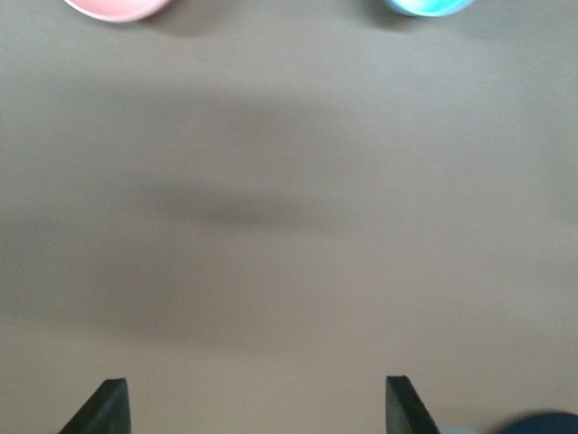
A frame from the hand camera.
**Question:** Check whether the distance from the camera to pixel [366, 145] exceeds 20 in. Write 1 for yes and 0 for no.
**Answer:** 0

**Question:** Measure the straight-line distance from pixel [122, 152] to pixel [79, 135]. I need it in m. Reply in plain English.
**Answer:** From pixel [122, 152] to pixel [79, 135] it is 0.048 m.

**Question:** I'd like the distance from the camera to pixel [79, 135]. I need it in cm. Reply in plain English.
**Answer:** From the viewpoint of this photo, pixel [79, 135] is 45.4 cm away.

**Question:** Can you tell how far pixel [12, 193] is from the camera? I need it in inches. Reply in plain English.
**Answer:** Pixel [12, 193] appears at a camera distance of 18.9 in.

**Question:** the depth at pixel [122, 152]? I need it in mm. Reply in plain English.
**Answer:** The depth of pixel [122, 152] is 455 mm.

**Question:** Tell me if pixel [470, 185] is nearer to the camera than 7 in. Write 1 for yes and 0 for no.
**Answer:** 0

